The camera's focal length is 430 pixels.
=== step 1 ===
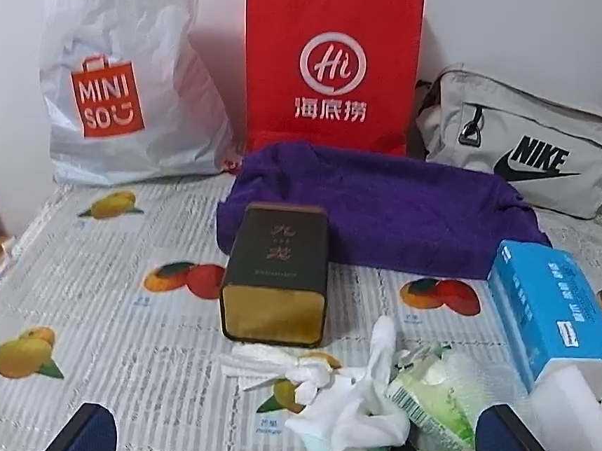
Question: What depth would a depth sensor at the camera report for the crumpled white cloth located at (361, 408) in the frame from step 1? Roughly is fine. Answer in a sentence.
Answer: The crumpled white cloth located at (361, 408) in the frame from step 1 sits 247 millimeters from the camera.

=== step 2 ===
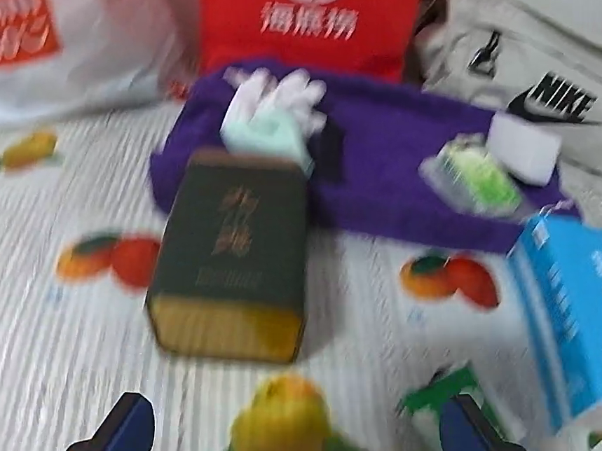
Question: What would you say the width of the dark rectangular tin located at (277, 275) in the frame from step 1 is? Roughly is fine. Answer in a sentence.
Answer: Width-wise, the dark rectangular tin located at (277, 275) in the frame from step 1 comes in at 78 millimeters.

